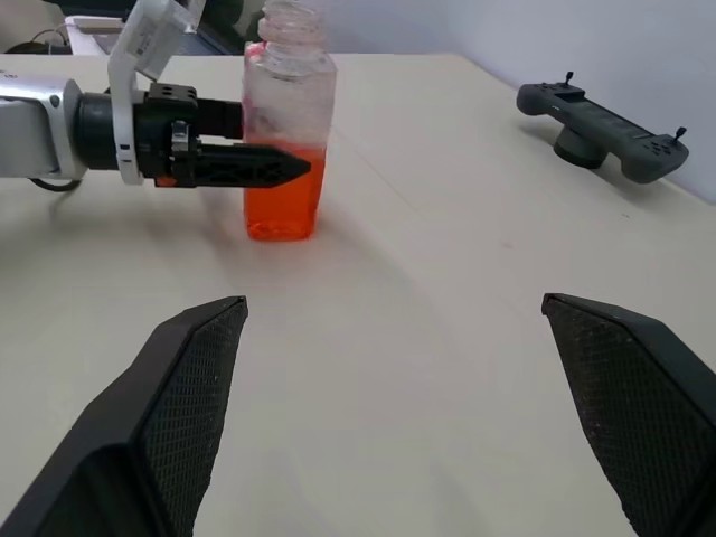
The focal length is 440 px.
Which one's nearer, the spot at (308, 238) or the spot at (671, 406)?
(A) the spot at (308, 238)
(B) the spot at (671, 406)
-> (B) the spot at (671, 406)
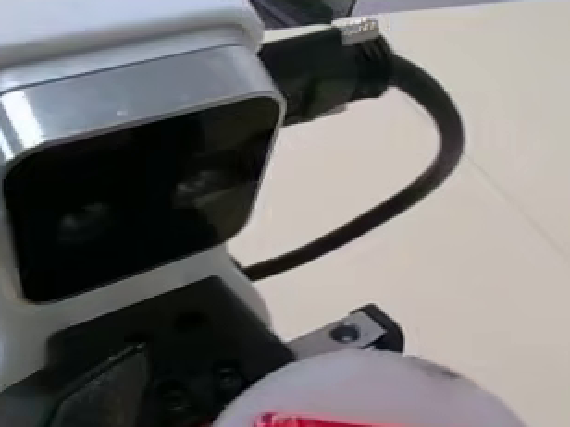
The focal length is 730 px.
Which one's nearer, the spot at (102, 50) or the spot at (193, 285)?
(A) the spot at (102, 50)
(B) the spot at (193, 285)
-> (A) the spot at (102, 50)
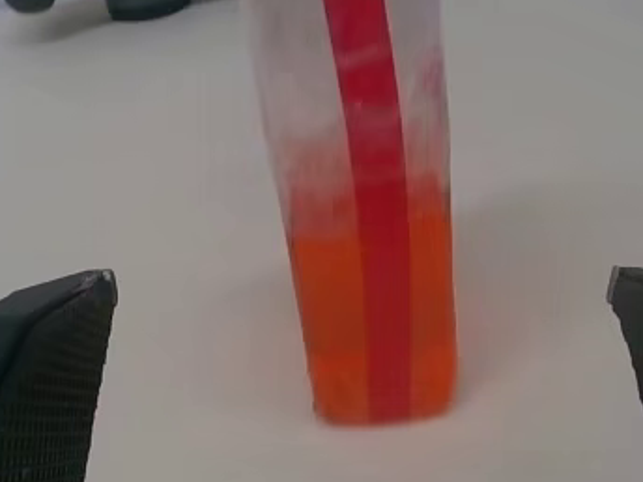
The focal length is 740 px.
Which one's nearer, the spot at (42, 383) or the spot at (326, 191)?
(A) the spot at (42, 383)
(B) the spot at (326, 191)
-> (A) the spot at (42, 383)
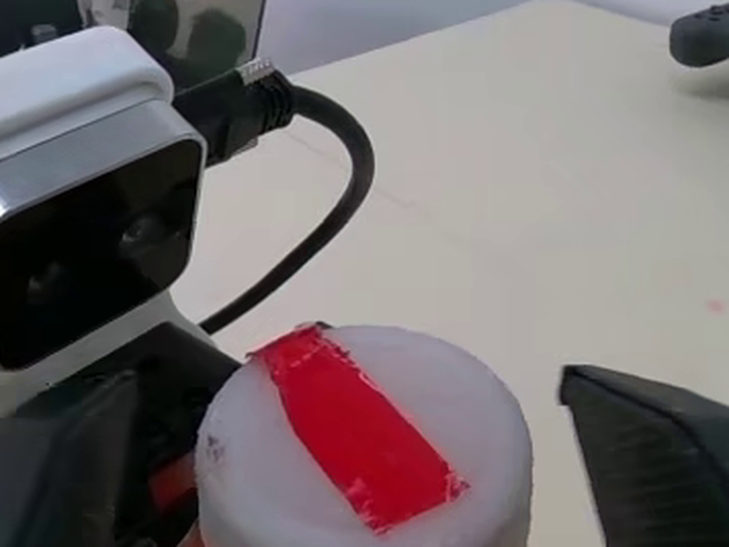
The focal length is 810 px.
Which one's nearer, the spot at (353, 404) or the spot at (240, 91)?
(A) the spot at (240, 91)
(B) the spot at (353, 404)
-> (B) the spot at (353, 404)
